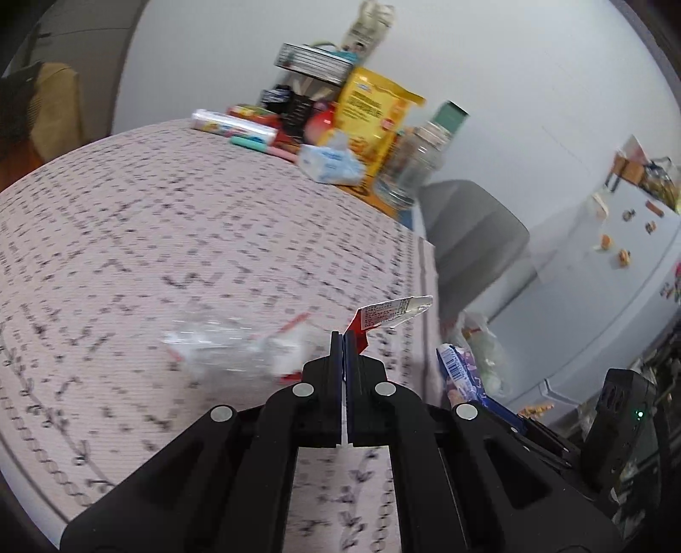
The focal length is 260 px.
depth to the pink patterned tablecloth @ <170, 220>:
25.9 centimetres.
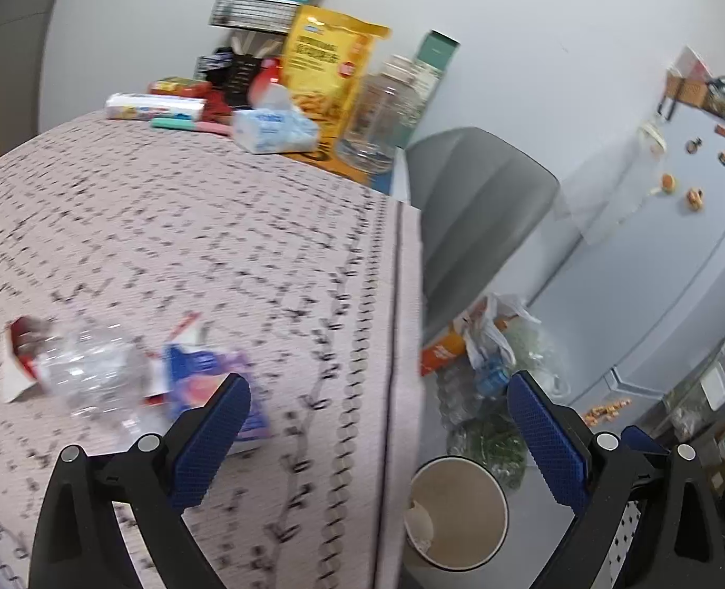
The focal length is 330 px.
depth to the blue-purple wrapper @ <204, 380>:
17.1 centimetres.
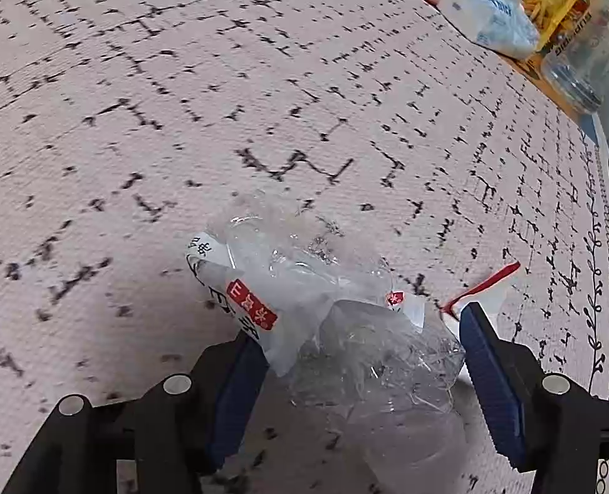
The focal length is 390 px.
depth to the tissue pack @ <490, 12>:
35.1 centimetres.
